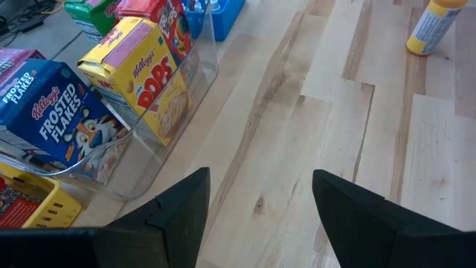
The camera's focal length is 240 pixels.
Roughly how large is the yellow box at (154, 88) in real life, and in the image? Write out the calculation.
Physical size ≈ 12.3 cm
Opposite edges: (108, 34), (181, 119)
Size in pixels = √((181 − 108)² + (119 − 34)²) = 112 px
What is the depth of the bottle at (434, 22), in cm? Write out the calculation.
Physical size ≈ 3.6 cm
Opposite edges: (422, 14), (446, 31)
Size in pixels = √((446 − 422)² + (31 − 14)²) = 29 px
Depth = focal length × physical size ÷ size in pixels = 240 × 3.6 ÷ 29 = 29.8 cm
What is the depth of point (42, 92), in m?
0.198
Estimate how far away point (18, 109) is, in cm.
18.4
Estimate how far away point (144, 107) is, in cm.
24.1
